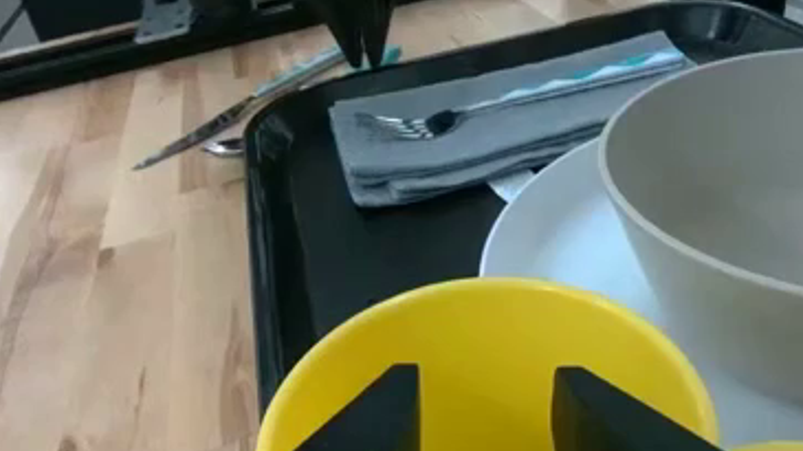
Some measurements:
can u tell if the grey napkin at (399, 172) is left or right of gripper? left
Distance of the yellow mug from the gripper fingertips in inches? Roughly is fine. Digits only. 3
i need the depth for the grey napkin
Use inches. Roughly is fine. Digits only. 16
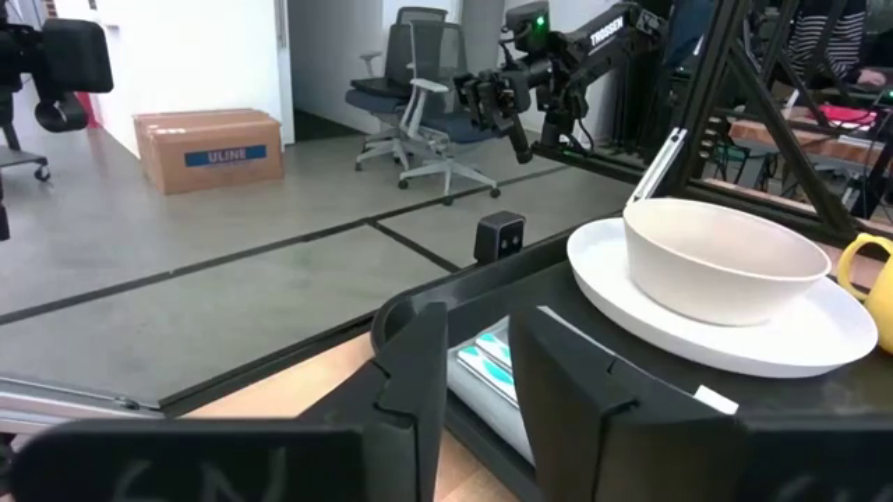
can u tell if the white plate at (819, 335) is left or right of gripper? right
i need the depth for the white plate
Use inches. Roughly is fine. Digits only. 15
